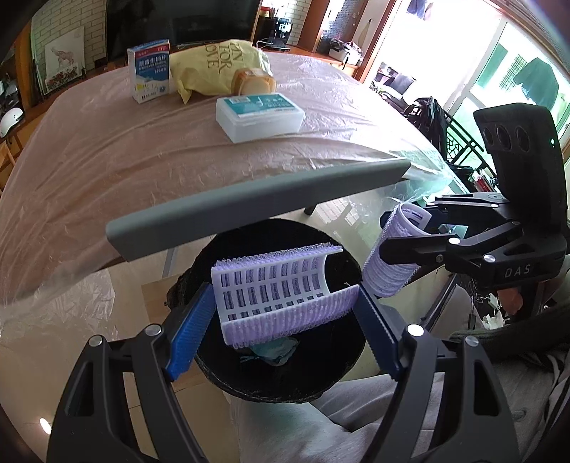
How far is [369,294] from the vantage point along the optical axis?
0.09 m

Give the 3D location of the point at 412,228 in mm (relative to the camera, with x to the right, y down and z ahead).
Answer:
(77, -3, 113)

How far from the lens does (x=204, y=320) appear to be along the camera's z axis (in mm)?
89

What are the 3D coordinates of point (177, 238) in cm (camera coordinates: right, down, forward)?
(-6.8, 0.3, 13.2)

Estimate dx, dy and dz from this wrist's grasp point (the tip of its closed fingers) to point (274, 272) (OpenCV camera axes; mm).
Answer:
(-3, -15, -25)

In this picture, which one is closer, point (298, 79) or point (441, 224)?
point (441, 224)

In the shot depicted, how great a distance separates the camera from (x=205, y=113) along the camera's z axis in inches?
7.92

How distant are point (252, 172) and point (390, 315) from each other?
0.14 metres

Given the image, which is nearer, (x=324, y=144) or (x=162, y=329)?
(x=162, y=329)

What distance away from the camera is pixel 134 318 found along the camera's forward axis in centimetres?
70.1

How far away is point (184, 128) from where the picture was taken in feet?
0.60

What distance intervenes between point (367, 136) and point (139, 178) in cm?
26.7

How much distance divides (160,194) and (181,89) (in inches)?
5.81

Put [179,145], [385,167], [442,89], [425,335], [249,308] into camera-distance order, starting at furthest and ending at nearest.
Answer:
[442,89] > [385,167] > [179,145] > [249,308] > [425,335]

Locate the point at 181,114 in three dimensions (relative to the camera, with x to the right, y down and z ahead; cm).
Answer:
(-10.9, -12.9, 19.4)

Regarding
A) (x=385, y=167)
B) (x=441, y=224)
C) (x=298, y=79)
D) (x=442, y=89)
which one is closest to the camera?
(x=441, y=224)

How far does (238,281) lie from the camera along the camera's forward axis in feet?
0.33

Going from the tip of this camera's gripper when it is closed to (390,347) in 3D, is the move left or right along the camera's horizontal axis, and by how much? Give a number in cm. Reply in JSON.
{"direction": "right", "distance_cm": 3.8}

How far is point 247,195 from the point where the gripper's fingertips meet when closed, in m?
0.06

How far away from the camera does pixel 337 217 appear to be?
119.9 cm

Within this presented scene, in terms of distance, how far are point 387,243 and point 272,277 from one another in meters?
0.07

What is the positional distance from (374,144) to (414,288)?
113.0 centimetres

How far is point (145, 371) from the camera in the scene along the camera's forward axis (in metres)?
0.05

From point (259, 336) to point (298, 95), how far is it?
30.8 cm

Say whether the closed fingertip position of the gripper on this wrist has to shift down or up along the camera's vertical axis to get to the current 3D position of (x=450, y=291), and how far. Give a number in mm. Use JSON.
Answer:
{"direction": "down", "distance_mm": 268}

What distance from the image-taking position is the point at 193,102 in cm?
21.0
